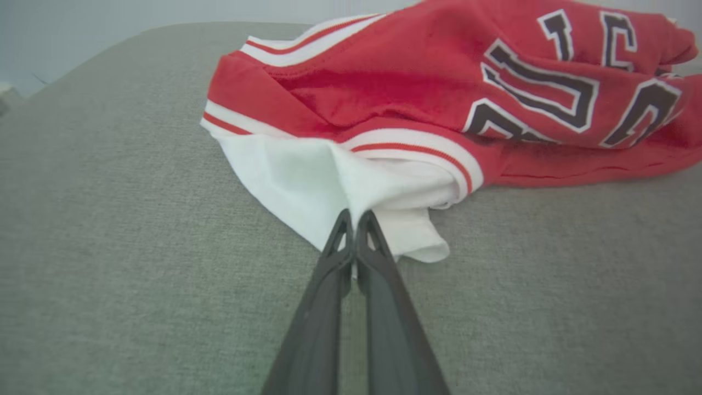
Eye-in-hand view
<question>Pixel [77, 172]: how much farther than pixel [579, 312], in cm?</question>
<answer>3.7</answer>
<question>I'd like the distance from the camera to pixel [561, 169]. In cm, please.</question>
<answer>15.4</answer>
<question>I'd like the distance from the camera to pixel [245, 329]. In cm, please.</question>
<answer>11.3</answer>
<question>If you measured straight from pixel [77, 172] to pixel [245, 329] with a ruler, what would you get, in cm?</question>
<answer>15.0</answer>
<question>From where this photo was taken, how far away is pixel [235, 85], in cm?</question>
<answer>14.4</answer>
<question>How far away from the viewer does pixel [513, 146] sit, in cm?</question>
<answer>14.9</answer>
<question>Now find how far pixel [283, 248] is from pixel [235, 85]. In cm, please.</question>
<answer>9.3</answer>
